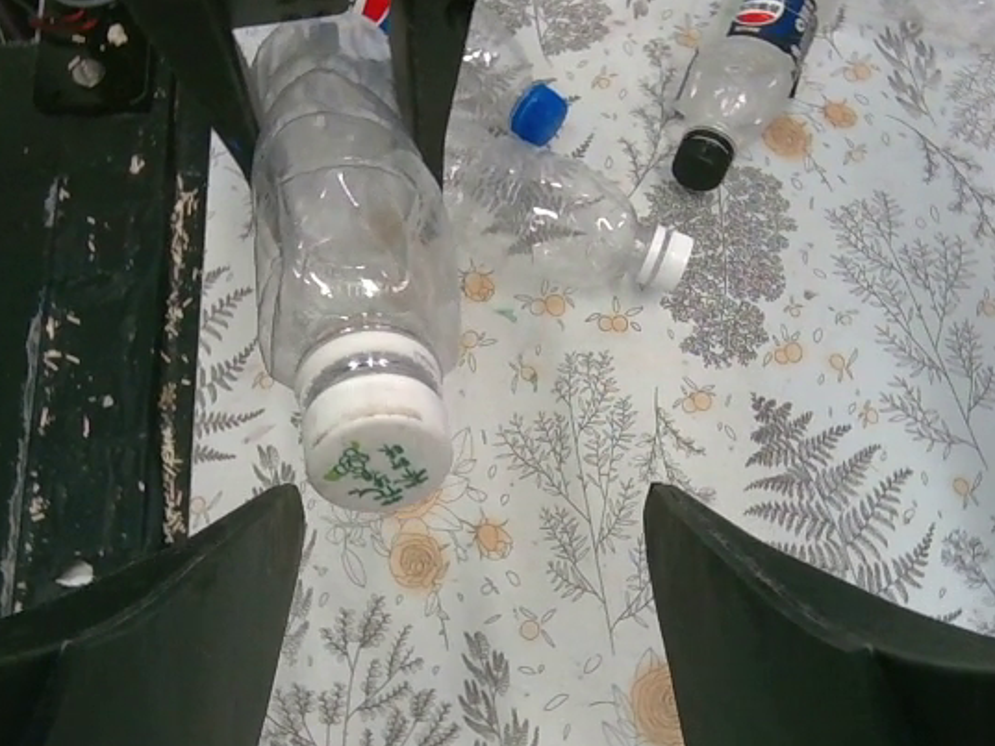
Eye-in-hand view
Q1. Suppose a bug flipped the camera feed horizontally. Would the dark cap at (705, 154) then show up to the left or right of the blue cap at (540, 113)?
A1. left

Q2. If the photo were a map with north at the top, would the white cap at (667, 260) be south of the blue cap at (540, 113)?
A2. yes

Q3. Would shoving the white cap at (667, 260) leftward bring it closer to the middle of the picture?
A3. yes

